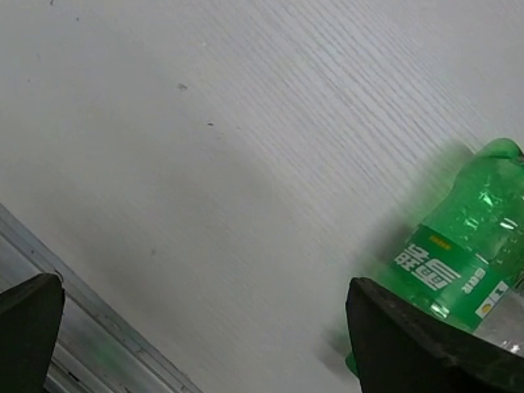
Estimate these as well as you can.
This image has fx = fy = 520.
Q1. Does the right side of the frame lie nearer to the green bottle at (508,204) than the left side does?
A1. yes

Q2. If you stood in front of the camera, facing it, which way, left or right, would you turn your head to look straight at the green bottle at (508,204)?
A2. left

